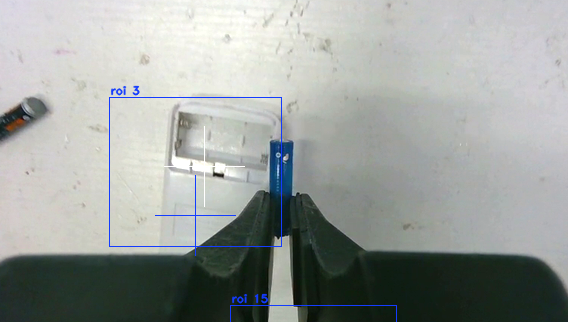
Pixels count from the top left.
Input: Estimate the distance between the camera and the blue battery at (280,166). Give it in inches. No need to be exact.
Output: 5
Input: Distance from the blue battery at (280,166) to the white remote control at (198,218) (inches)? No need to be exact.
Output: 3
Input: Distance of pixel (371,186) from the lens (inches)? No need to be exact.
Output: 7
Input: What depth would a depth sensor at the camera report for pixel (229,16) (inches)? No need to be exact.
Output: 6
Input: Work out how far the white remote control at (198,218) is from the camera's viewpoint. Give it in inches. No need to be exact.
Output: 7
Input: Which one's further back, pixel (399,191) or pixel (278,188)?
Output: pixel (399,191)
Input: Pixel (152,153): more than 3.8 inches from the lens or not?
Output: yep
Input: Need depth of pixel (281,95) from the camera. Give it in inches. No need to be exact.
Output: 6
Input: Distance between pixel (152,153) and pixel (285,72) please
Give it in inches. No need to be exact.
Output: 3
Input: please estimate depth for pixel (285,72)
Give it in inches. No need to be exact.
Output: 6
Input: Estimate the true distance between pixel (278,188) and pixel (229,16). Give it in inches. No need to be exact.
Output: 3
